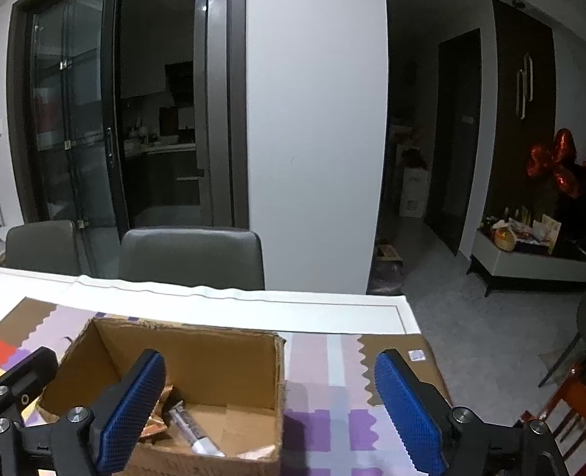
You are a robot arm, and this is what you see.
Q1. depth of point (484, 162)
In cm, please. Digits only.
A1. 204

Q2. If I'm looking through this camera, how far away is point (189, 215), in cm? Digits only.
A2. 314

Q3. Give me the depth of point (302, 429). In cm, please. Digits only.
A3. 34

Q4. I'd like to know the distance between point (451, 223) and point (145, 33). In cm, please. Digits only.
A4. 401

